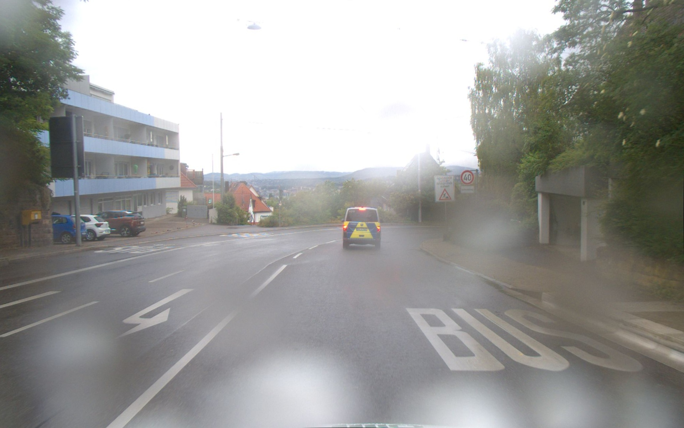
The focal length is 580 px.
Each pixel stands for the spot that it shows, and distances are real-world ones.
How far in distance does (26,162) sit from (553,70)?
835 inches

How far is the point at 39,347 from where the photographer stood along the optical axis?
6693 millimetres

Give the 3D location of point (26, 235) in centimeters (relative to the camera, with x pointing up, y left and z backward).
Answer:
(-101, 1343, -2405)

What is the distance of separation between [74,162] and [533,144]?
18.7m

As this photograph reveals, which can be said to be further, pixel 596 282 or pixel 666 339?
pixel 596 282

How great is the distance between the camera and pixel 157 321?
825 centimetres

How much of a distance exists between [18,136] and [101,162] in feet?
81.6

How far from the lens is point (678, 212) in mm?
9708

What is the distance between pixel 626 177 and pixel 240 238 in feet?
84.4

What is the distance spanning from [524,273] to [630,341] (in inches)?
311

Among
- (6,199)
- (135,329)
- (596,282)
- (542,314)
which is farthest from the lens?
(6,199)

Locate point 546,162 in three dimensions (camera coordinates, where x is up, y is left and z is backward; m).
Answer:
(1.63, -7.12, -20.57)

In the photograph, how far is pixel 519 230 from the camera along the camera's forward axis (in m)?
22.5

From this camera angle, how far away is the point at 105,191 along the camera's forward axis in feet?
139

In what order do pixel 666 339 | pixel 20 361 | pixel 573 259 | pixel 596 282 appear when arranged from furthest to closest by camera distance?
pixel 573 259, pixel 596 282, pixel 666 339, pixel 20 361

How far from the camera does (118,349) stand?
21.9ft

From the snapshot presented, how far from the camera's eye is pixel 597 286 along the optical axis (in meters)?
10.8

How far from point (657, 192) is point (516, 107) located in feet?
140

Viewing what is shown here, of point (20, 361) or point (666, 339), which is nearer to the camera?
point (20, 361)

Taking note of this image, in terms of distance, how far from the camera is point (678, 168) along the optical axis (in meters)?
9.75

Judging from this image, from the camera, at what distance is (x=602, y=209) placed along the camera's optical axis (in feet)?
39.8

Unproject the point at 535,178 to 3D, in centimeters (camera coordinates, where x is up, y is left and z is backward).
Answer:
(131, -810, -2483)

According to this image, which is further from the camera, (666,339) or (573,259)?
(573,259)
